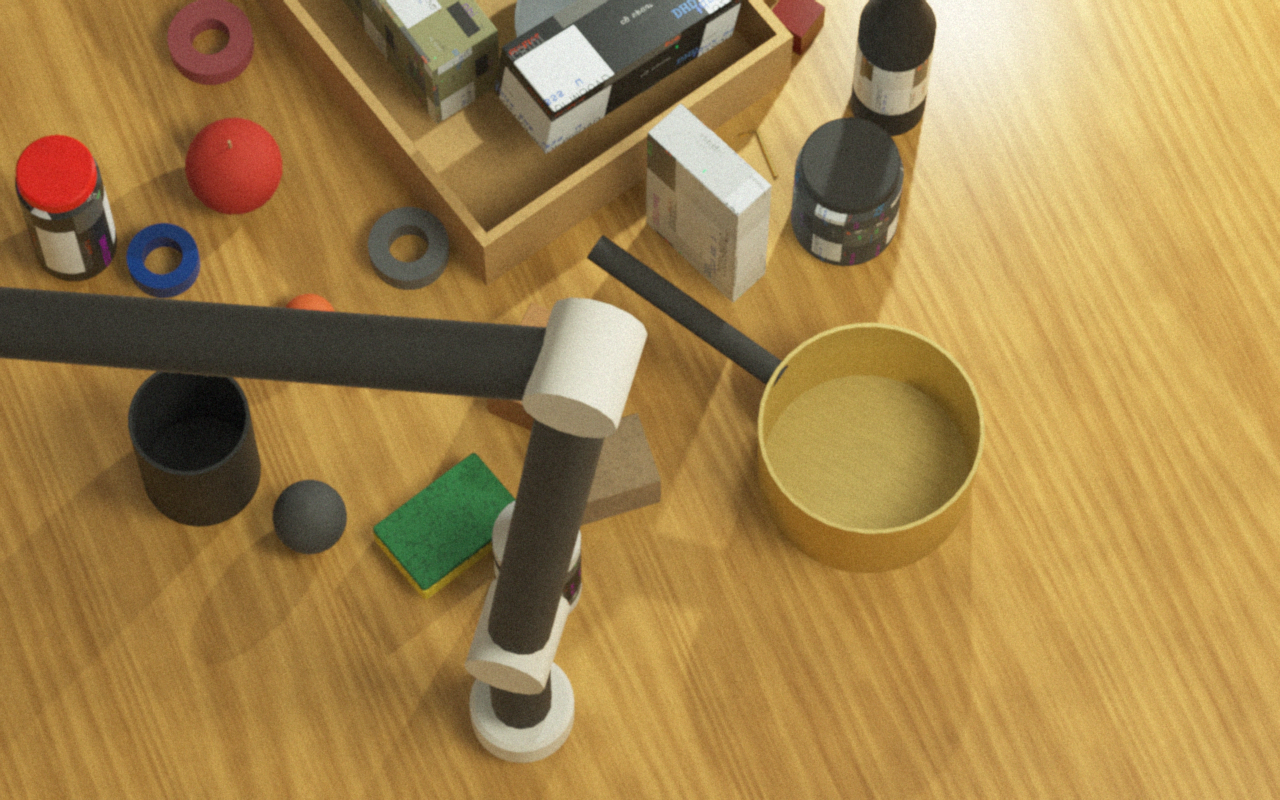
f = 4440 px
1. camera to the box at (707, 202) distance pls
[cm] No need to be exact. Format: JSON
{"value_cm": 335}
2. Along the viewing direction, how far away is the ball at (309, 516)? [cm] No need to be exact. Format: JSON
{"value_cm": 334}
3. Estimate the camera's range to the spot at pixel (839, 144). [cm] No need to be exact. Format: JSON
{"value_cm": 340}
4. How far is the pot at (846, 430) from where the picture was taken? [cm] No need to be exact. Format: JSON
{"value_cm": 342}
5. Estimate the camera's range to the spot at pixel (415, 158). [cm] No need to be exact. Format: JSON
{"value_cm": 343}
